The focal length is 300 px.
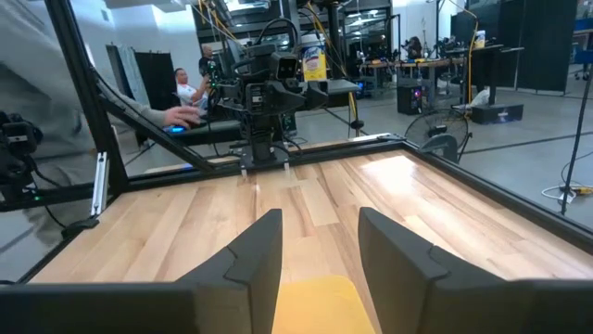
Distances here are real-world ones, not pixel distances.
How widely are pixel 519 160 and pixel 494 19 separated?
2871 mm

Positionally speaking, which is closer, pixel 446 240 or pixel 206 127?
pixel 446 240

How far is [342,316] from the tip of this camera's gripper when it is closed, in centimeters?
24.2

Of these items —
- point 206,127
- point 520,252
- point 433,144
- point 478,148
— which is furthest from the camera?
point 478,148

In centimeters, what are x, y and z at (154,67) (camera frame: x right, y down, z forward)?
(-256.6, -187.3, 549.9)

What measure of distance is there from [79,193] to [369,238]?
861 mm

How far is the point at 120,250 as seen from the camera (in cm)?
48.4

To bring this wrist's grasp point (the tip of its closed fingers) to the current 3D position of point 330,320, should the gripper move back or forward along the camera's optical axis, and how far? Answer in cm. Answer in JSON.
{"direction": "forward", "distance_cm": 19.4}

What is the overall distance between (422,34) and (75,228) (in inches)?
236.14

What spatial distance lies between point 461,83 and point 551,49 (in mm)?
1541

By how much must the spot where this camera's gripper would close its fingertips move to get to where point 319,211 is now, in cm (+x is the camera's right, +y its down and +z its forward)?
(3.4, 5.6, 41.7)

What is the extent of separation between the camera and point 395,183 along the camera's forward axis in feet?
1.951

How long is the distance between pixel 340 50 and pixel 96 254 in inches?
51.56

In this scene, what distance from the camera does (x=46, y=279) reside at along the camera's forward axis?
1.418ft

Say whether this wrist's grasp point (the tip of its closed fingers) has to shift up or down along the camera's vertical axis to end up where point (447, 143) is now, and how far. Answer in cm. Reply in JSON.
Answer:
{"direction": "up", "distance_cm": 7.9}

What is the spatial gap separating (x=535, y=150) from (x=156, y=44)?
5.792 meters

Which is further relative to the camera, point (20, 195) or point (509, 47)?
point (509, 47)

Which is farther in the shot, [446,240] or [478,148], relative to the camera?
[478,148]

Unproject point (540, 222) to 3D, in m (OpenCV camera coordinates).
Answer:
(0.339, 0.073, 0.408)

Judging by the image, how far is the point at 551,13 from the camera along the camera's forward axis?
4410 millimetres

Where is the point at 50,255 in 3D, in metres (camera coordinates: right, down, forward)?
(-0.401, 0.143, 0.491)

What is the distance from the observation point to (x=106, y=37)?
499.5 centimetres

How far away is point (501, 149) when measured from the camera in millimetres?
3092

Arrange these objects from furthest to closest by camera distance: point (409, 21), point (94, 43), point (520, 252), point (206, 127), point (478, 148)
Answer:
1. point (409, 21)
2. point (94, 43)
3. point (478, 148)
4. point (206, 127)
5. point (520, 252)

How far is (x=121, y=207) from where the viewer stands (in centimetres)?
65.7

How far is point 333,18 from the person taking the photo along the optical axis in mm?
1360

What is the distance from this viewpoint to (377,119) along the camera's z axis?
5.042 meters
